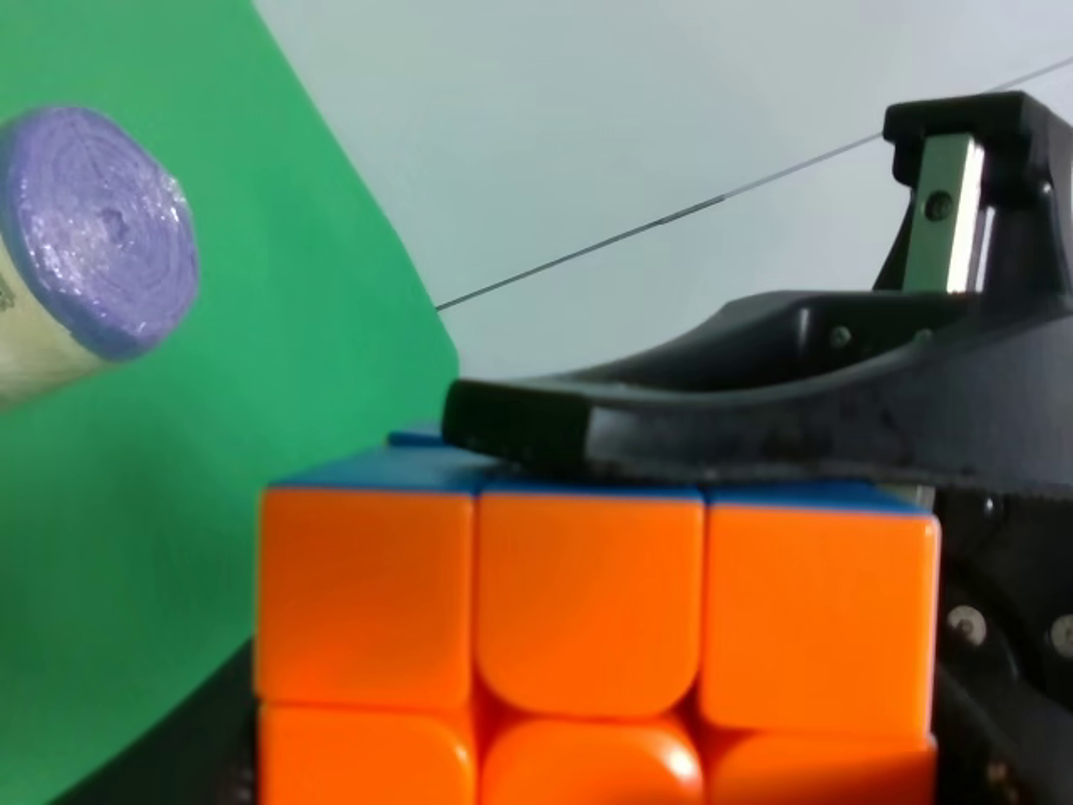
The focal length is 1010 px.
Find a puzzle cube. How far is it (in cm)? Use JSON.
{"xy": [585, 644], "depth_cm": 7.7}
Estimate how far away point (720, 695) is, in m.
0.077
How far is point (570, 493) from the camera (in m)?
0.079
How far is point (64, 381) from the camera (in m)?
0.263
